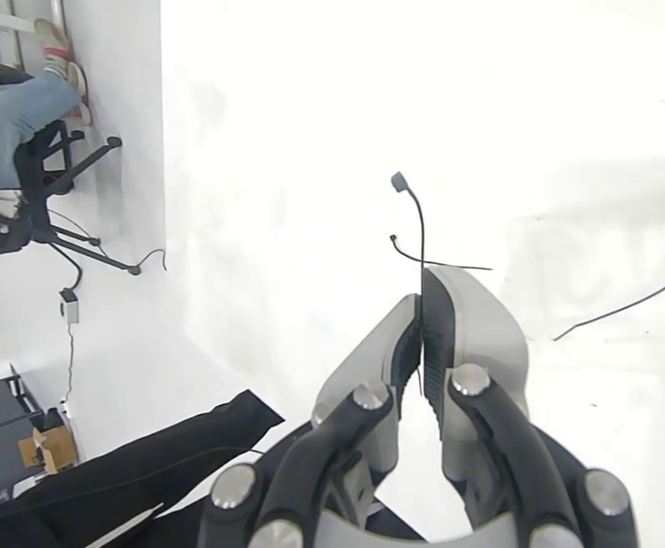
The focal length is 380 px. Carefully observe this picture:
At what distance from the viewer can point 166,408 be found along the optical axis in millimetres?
2512

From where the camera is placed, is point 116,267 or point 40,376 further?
point 40,376

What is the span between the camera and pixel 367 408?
0.255 feet

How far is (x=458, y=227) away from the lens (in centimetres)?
26.4

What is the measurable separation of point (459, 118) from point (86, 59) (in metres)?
2.498

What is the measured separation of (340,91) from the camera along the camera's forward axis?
32.1 centimetres

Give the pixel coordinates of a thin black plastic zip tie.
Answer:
[424, 233]

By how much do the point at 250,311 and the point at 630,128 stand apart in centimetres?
41.2

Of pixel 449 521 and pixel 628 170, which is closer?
pixel 628 170

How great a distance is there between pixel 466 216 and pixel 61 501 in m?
0.865

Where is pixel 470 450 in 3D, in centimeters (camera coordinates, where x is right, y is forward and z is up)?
(3.0, 7.4, -3.9)

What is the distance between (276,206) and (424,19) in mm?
217

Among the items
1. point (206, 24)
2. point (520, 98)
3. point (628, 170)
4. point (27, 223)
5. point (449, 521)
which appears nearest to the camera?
point (628, 170)

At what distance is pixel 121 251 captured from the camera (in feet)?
8.011

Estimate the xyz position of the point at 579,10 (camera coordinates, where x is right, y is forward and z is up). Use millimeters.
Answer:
(139, 188, 149)

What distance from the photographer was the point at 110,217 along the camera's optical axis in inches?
96.09

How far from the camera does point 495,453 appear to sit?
6.4 cm

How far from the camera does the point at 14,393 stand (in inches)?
158.11
